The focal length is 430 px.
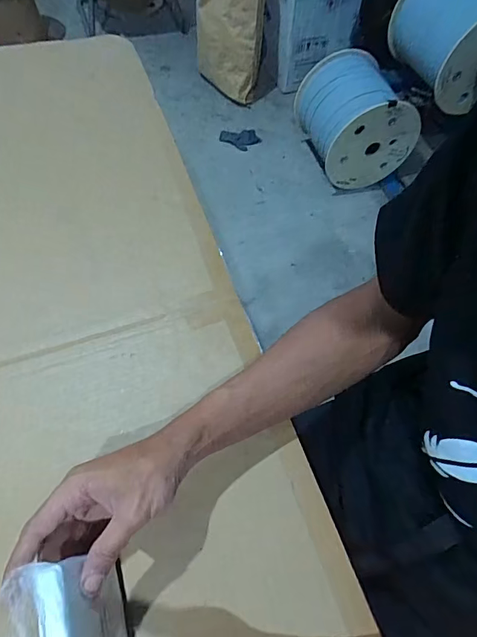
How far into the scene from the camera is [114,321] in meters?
0.510

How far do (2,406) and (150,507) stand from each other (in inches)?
8.94

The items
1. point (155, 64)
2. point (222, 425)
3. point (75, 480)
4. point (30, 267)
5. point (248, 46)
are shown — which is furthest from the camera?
point (155, 64)

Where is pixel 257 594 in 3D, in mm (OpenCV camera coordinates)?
(17, 240, 373)

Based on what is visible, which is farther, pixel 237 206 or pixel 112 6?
pixel 112 6

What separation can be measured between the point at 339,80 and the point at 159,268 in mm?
1267

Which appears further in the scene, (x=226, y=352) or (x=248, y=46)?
(x=248, y=46)

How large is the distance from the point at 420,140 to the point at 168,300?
55.20 inches

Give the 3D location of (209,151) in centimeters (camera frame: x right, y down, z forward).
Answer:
(-11.2, -64.9, 167.6)

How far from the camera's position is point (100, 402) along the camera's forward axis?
18.16 inches

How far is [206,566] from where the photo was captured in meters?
0.383

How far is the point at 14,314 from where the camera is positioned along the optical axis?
1.680 feet

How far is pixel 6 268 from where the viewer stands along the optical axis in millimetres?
548

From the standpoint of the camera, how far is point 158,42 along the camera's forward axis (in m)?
2.009

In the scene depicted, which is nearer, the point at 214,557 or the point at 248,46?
the point at 214,557

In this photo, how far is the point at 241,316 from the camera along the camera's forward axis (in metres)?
0.506

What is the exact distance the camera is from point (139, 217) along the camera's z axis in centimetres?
57.8

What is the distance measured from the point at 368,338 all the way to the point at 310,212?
121.1cm

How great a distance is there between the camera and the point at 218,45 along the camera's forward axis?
5.435 feet

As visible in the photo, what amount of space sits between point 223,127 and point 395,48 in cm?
67.3

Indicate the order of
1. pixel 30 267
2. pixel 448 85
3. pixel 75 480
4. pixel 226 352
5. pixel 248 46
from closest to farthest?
pixel 75 480, pixel 226 352, pixel 30 267, pixel 448 85, pixel 248 46

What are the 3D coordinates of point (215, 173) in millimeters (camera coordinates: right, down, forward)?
(-85, -542, 1603)

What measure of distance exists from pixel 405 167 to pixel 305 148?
1.300 feet
